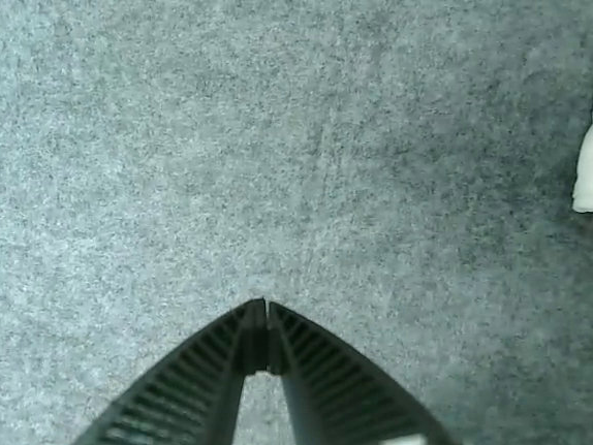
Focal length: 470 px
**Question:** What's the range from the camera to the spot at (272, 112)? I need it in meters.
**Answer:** 0.25

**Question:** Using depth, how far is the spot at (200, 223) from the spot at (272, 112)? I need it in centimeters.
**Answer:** 7

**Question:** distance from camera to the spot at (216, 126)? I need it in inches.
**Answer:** 10

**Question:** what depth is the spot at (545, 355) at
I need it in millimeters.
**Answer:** 237

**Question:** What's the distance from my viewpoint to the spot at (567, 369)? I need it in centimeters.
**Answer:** 24

